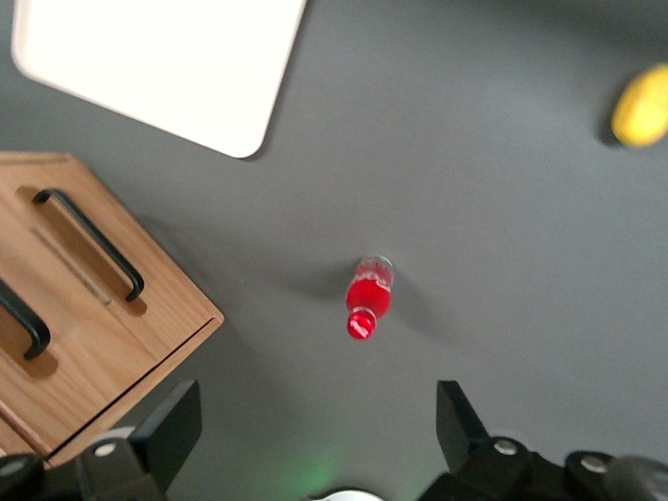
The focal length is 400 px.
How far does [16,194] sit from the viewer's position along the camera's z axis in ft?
1.564

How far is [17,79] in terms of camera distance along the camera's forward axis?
585 mm

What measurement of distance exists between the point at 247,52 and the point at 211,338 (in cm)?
43.6

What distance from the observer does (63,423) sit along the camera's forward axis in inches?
13.78

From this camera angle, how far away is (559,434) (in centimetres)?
61.5

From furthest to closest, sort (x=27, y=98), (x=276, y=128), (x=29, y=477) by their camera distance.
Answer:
(x=27, y=98) > (x=276, y=128) > (x=29, y=477)

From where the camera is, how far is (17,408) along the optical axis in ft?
1.089

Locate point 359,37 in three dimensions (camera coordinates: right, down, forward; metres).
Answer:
(0.027, -0.273, 0.510)

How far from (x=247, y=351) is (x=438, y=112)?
462 mm

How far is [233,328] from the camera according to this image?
0.647 m

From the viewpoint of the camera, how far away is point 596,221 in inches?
20.83

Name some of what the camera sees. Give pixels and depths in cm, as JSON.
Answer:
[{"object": "bottle", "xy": [367, 297], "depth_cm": 45.1}]

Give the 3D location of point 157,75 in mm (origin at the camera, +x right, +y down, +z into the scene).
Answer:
(-253, -244, 555)

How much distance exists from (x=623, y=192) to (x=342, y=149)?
0.370 meters

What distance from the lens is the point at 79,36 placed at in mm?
556

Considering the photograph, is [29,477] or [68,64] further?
[68,64]

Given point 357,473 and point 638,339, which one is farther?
point 357,473

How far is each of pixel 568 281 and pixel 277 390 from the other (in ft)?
1.557
